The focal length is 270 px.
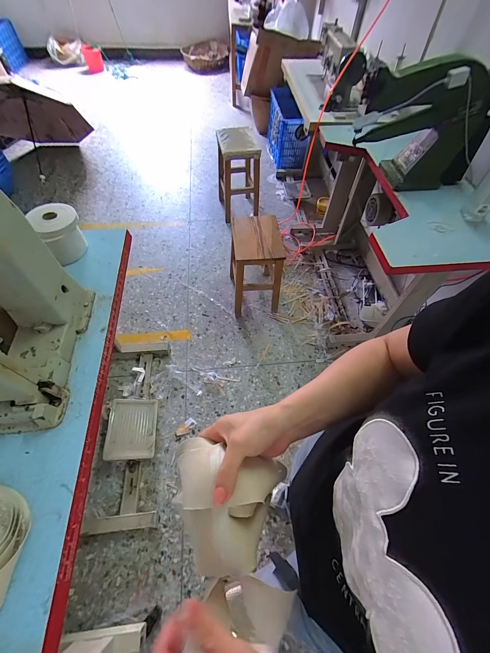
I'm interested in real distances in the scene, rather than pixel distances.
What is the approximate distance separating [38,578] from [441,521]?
62.6cm

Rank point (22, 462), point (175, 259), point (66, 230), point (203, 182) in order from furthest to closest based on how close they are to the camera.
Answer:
point (203, 182)
point (175, 259)
point (66, 230)
point (22, 462)

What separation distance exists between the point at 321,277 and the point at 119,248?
4.502 ft

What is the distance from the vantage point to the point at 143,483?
117.9 cm

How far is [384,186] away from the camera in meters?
1.21

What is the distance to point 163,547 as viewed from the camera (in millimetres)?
1073

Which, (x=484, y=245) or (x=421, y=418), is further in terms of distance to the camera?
(x=484, y=245)

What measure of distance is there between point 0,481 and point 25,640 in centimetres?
25.0

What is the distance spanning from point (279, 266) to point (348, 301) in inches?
25.71

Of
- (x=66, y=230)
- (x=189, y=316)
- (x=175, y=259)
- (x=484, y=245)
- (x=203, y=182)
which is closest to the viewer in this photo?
(x=66, y=230)

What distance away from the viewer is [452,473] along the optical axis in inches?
7.03

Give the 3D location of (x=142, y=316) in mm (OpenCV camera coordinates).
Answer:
(-622, -59, 1652)

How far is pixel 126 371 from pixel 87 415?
3.028 feet

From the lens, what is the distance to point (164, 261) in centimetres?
191.1

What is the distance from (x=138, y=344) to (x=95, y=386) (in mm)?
889

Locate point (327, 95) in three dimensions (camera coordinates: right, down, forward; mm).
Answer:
(481, -1341, 1578)

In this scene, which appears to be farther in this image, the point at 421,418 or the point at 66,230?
the point at 66,230

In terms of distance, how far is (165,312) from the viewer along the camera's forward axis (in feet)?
5.50

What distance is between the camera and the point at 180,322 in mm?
1632

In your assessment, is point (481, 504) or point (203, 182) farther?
point (203, 182)

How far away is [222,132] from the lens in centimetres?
179.4

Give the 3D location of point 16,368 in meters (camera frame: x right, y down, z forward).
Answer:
(-0.431, 0.078, 0.513)

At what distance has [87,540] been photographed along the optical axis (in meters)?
1.06
